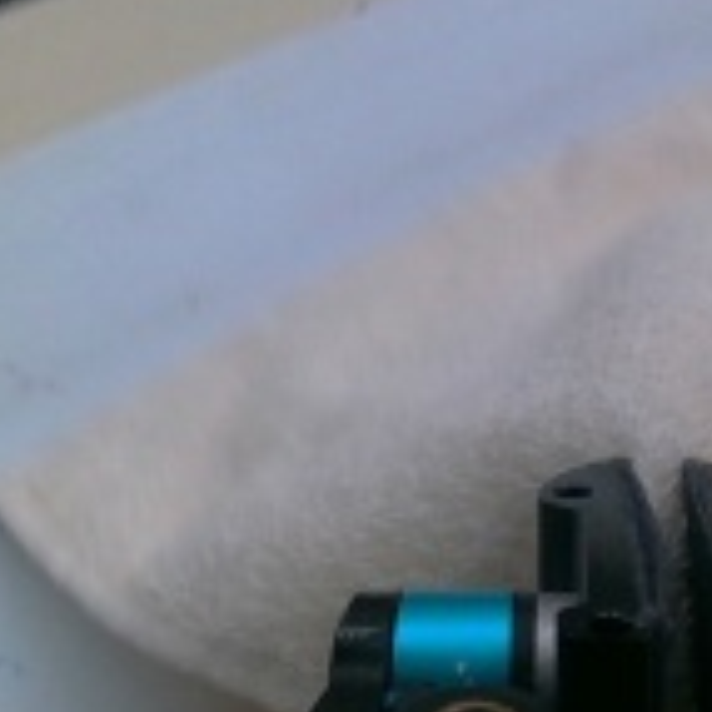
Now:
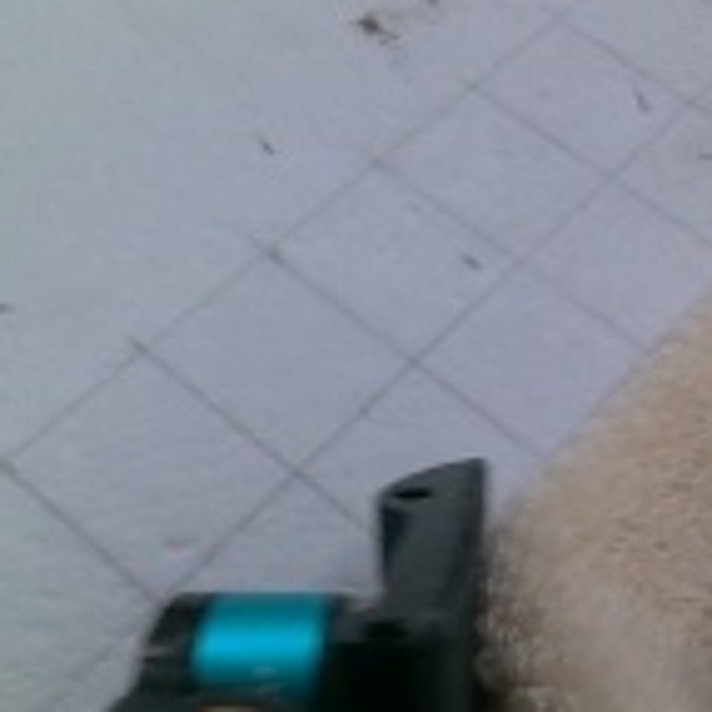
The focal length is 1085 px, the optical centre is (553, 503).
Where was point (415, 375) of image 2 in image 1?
out of view
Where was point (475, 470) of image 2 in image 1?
on the gripper
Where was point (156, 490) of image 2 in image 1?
out of view
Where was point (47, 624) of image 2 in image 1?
out of view
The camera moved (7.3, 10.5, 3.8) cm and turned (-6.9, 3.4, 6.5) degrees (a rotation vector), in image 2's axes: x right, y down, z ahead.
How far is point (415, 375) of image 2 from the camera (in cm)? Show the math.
Same point in image 1: out of view, so can't triangulate
Depth by eye ≈ 12.6 cm
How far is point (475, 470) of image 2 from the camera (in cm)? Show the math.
Same point in image 1: it moves with the camera, so can't triangulate
Depth by eye ≈ 9.6 cm
